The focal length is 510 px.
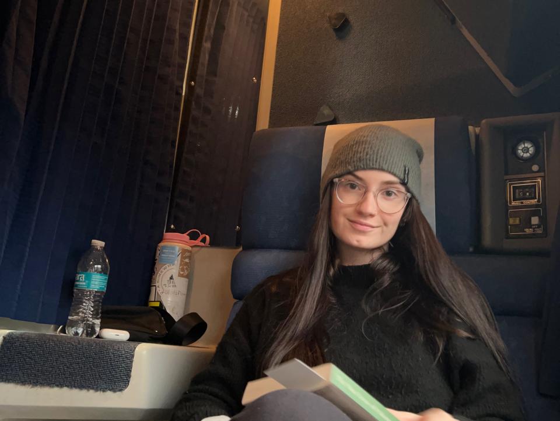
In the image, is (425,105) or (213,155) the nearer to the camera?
(425,105)

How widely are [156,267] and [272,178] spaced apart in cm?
54

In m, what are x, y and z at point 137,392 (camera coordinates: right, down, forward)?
(-0.26, 0.33, 0.94)

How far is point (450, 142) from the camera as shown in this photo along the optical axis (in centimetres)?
127

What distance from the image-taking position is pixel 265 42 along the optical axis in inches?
80.4

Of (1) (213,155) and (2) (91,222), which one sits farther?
(1) (213,155)

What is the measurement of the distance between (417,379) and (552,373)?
0.93ft

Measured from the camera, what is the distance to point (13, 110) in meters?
1.12

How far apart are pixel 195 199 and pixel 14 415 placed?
1060mm

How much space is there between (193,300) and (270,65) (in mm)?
933

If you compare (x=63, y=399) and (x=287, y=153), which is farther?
(x=287, y=153)

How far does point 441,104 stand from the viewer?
1.53 meters

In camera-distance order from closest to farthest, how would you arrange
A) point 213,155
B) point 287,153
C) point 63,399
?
point 63,399
point 287,153
point 213,155

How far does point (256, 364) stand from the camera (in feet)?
3.48

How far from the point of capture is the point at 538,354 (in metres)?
1.08

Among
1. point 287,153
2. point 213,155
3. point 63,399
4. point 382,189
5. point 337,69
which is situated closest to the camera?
point 63,399

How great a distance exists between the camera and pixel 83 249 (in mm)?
1411

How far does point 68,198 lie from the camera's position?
4.36 ft

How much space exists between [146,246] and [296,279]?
67cm

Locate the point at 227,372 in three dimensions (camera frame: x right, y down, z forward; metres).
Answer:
(-0.11, 0.33, 1.04)

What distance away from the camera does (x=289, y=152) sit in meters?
1.40

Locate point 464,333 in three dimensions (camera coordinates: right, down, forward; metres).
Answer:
(0.37, 0.25, 1.02)

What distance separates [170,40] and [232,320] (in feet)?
3.43
